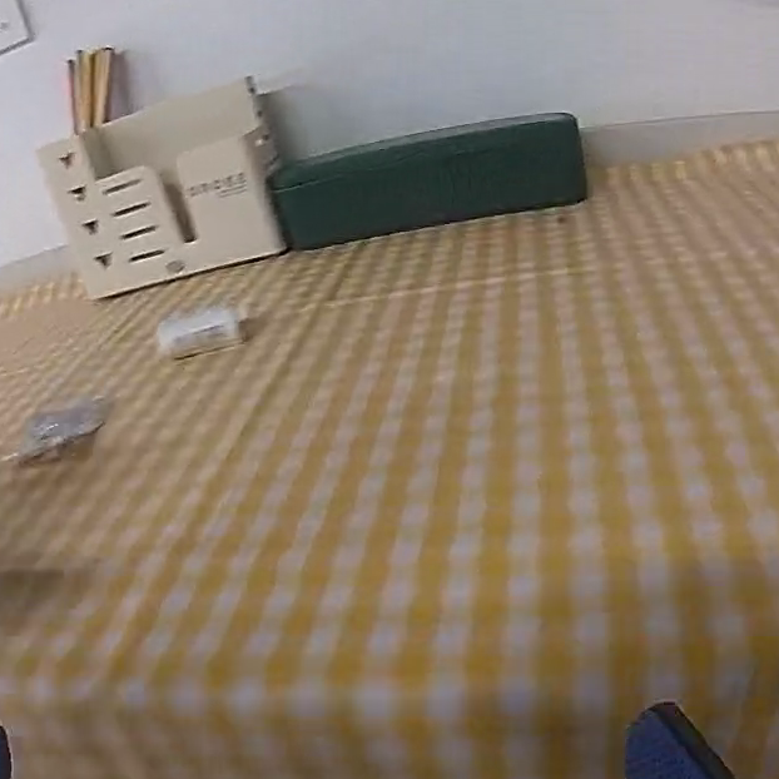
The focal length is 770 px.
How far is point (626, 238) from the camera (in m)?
0.493
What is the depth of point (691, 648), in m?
0.202
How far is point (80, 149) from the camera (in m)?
0.640
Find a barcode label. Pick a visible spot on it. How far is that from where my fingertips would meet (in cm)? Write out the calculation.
Where the fingertips would meet: at (319, 707), depth ≈ 12.9 cm
Barcode label: at (199, 331), depth ≈ 50.2 cm
Forward = object depth − fingertip depth = 50.2 − 12.9 = 37.3 cm
Right of the fingertips ≈ -7.6 cm
Down from the fingertips ≈ -14.6 cm
Straight-line distance = √(forward² + right² + down²) = √(37.3² + (-7.6)² + (-14.6)²) = 40.8 cm
